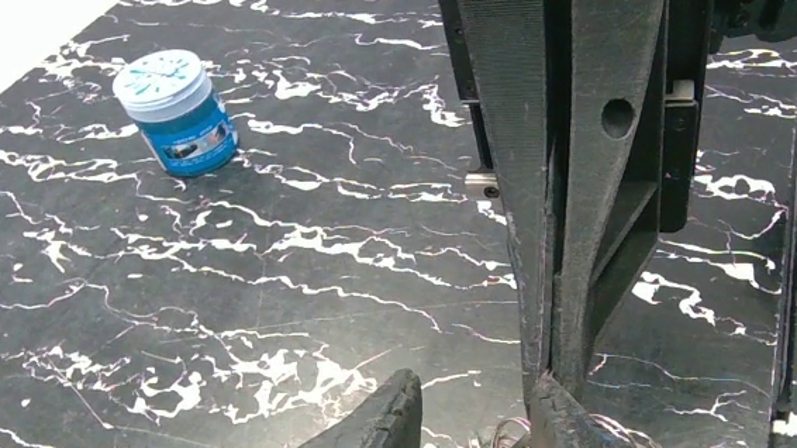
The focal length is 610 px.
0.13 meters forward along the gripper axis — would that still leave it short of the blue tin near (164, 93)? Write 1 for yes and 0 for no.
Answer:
1
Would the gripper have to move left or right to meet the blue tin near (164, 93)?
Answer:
Confirmed: left.
